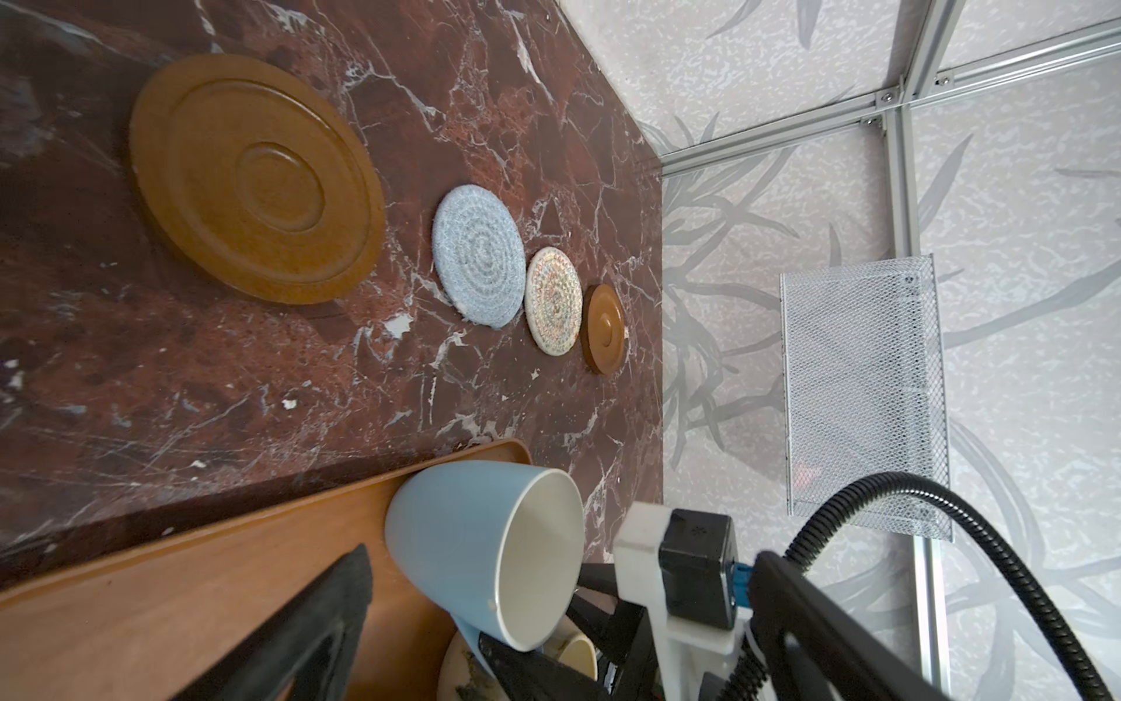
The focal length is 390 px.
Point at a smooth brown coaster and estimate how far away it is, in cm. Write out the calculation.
Position in the image: (258, 183)
Endpoints: (192, 259), (322, 99)
Apparent size = √((322 - 192)² + (259 - 99)²) = 206 px
True size ≈ 10.4 cm
Distance from the camera = focal length × true size / apparent size = 390 × 10.4 / 206 = 19.7 cm
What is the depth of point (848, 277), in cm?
56.6
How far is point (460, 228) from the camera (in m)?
0.301
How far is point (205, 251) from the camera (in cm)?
16.9
